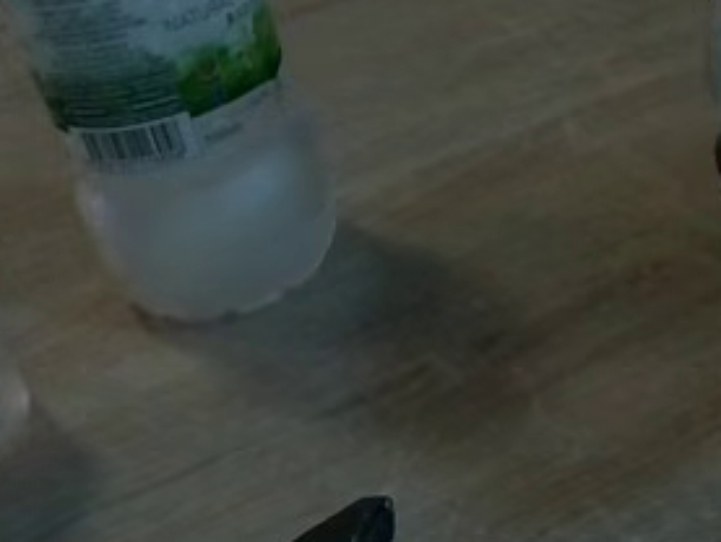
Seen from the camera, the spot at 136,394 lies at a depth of 25.9 cm.
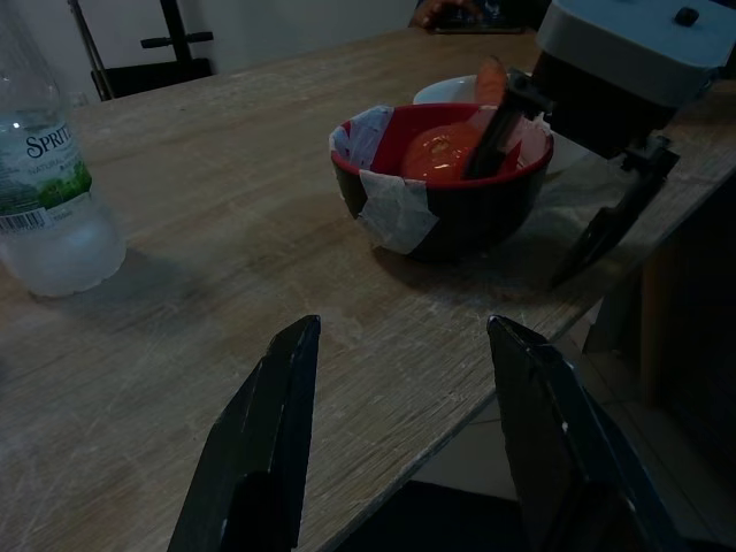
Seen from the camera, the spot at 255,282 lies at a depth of 27.0 cm.
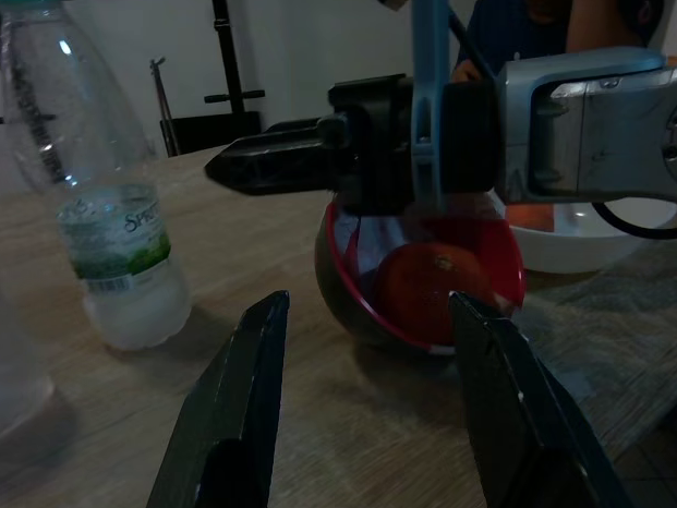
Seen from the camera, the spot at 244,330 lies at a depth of 8.5 cm.
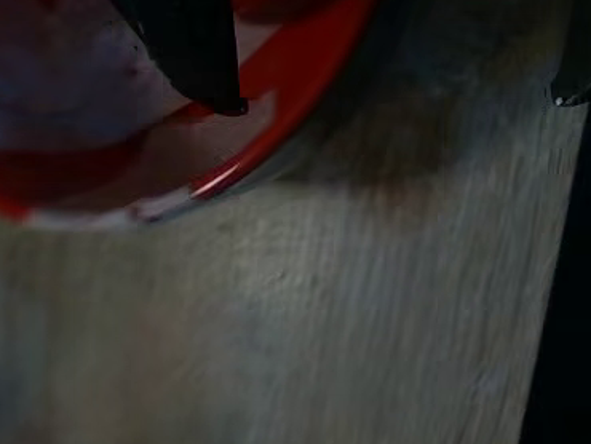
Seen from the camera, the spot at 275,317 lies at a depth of 17.7 cm.
